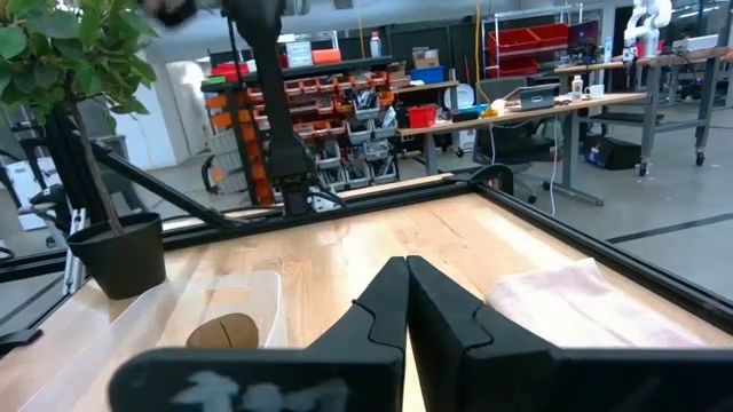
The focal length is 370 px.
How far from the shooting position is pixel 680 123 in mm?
3160

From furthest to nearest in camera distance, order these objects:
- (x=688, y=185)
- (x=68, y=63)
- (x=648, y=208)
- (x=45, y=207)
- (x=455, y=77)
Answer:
(x=455, y=77)
(x=688, y=185)
(x=648, y=208)
(x=45, y=207)
(x=68, y=63)

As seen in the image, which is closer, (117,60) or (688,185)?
(117,60)

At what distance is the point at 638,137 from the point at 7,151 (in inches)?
233.77

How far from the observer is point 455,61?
14.790 feet

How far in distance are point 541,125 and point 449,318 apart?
10.949ft

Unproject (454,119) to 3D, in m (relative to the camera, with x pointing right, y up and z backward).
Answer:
(0.540, 0.553, -2.337)

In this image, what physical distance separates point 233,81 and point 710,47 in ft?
12.14

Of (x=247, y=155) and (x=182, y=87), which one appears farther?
(x=182, y=87)

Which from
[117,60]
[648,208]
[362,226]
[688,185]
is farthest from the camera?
[688,185]

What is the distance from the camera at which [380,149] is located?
2.21 meters

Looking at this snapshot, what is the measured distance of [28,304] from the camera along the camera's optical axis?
0.55 metres

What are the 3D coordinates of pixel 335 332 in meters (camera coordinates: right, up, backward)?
(-0.006, -0.021, -0.062)

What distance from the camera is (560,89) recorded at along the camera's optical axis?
3.31 metres

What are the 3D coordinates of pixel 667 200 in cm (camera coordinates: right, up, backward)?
(208.1, 4.2, -254.8)

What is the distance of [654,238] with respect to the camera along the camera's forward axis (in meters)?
2.08

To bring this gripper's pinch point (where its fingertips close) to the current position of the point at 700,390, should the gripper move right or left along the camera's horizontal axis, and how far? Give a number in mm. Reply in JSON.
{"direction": "right", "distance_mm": 21}

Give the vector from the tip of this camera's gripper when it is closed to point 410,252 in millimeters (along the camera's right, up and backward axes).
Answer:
(51, -49, -436)

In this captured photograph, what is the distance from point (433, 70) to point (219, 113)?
8.192ft

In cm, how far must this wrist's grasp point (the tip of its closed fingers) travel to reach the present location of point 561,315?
31.0

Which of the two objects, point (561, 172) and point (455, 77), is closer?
point (561, 172)

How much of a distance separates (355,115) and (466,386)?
85.09 inches

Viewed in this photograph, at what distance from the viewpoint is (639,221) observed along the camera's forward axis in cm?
231.0

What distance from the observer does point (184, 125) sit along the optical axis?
480.5 cm

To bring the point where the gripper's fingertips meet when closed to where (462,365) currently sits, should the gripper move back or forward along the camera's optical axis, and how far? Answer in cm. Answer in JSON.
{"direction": "back", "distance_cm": 5.1}

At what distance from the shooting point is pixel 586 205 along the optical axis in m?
2.68

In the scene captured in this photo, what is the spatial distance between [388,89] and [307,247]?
5.751 ft
